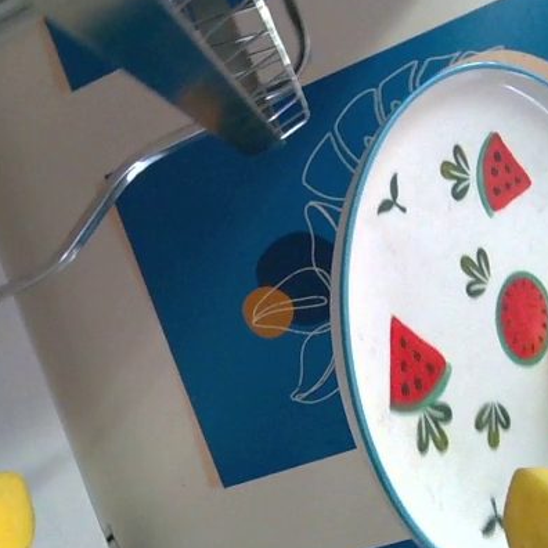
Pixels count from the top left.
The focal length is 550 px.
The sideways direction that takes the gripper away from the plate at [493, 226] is left.
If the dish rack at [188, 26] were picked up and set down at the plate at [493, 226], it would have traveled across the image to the right.
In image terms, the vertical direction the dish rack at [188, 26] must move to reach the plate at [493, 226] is down.
